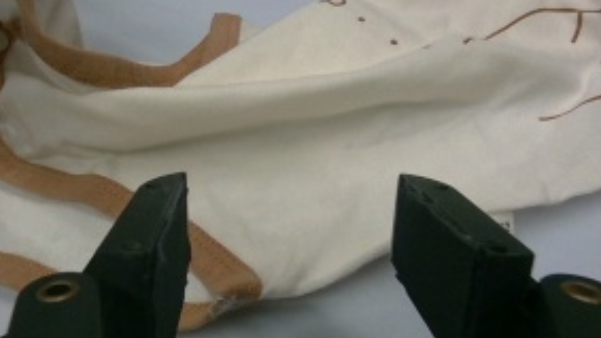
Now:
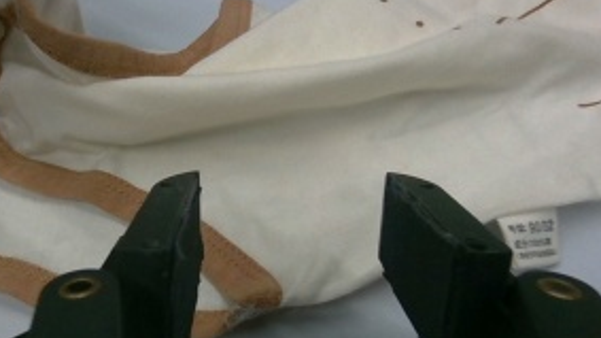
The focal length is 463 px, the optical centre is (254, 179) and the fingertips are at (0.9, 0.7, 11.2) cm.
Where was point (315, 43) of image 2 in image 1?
[297, 58]
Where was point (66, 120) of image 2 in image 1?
[65, 126]
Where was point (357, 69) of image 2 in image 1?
[335, 82]
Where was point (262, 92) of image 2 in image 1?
[248, 103]
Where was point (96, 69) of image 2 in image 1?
[94, 79]
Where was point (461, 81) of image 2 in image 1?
[432, 95]
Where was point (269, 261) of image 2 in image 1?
[251, 257]
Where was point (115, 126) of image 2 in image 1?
[111, 133]
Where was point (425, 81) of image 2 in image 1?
[398, 95]
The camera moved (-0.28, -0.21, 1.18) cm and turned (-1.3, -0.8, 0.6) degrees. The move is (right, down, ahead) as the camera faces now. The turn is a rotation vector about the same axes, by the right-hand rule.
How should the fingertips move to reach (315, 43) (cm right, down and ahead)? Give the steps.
Match in image 1: (297, 58)
Lens distortion: small
Without the rotation = (297, 58) rotated by (1.3, 0.8, -0.6) degrees = (302, 46)
Parallax in x = 302 − 315 = -13 px
Pixels from centre = 302 − 254 = 48 px
Depth = (focal length × move right − pixels from centre × move ahead) / parallax = (463 × (-0.28) − 48 × 1.18) / (-13) = (-129.64 − 56.64) / (-13) = -186.28 / (-13) = 14.3 cm
Right of the camera = (x − centre x) × depth / focal length = (315 − 254) × 14.3 / 463 = 1.9 cm
Down from the camera = (y − centre y) × depth / focal length = (43 − 179) × 14.3 / 463 = -4.2 cm
Offset = (right, down, depth) − fingertips = (1.9, -4.2, 14.3) − (0.9, 0.7, 11.2) = (1.0, -4.9, 3.1) cm
If I closed now, would that point be between the fingertips? no
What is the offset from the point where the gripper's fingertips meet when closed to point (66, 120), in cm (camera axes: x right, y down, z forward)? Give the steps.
Match in image 1: (65, 126)
Lens distortion: small
Without the rotation = (65, 126) rotated by (1.3, 0.8, -0.6) degrees = (71, 118)
Parallax in x = 71 − 66 = 5 px, too small to triangulate
Estimated depth ≈ 15.7 cm
Right of the camera = (x − centre x) × depth / focal length = (66 − 254) × 15.7 / 463 = -6.4 cm
Down from the camera = (y − centre y) × depth / focal length = (120 − 179) × 15.7 / 463 = -2.0 cm
Offset = (right, down, depth) − fingertips = (-6.4, -2.0, 15.7) − (0.9, 0.7, 11.2) = (-7.3, -2.7, 4.5) cm
If I closed now, would that point be between the fingertips? no
